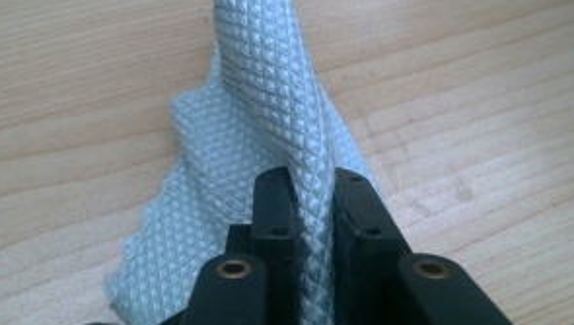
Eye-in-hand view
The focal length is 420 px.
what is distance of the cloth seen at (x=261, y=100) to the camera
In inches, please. 4.0
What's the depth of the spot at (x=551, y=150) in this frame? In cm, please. 15.1
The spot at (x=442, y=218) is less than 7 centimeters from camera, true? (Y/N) N
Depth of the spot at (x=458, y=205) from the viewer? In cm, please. 13.9
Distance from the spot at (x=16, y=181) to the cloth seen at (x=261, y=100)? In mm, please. 89
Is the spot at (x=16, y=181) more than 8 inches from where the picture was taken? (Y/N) N
